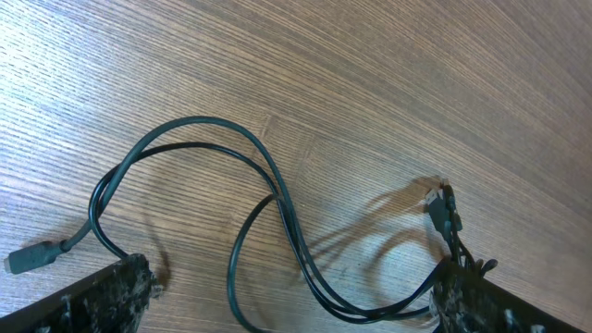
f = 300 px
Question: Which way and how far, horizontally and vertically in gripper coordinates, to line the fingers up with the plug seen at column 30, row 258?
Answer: 14.3 centimeters to the left, 4.2 centimeters down

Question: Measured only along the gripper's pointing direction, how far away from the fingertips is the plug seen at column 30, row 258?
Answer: 5.1 centimeters

